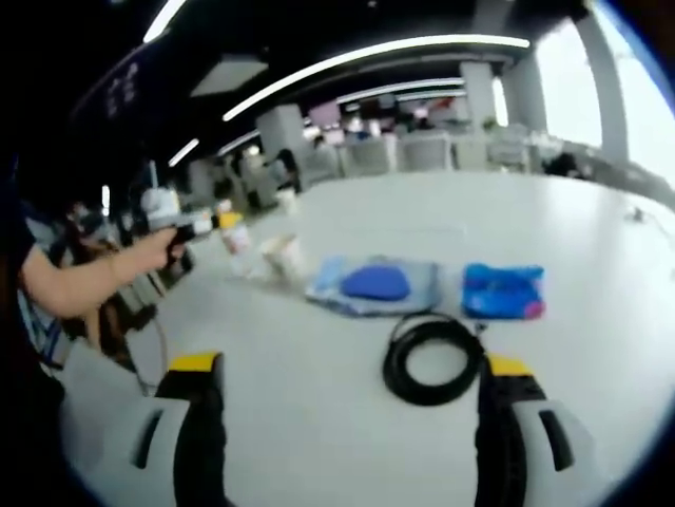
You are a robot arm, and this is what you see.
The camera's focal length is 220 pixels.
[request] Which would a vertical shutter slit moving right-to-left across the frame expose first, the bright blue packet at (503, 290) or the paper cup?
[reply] the bright blue packet
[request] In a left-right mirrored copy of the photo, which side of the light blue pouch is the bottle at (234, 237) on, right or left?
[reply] right
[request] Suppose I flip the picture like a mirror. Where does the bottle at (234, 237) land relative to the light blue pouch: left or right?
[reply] right
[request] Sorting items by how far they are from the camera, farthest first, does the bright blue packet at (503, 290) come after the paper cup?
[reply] yes
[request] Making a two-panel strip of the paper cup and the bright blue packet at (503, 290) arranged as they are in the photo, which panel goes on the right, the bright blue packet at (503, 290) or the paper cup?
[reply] the bright blue packet
